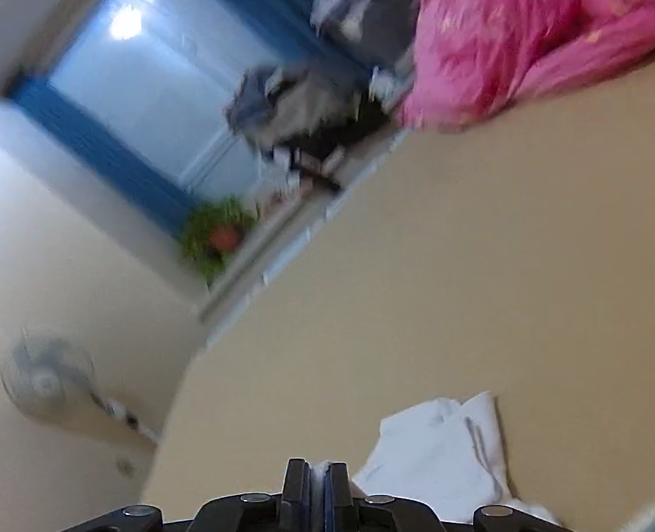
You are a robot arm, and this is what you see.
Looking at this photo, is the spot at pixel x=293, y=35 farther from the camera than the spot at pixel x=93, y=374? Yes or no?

yes

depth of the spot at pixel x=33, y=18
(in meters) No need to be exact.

2.4 metres

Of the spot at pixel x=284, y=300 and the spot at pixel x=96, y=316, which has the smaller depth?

the spot at pixel x=284, y=300

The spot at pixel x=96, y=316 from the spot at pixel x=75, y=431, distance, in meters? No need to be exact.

0.6 metres

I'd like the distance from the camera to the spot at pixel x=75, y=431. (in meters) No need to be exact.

2.4 metres

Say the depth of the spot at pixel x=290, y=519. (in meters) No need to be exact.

0.1 metres

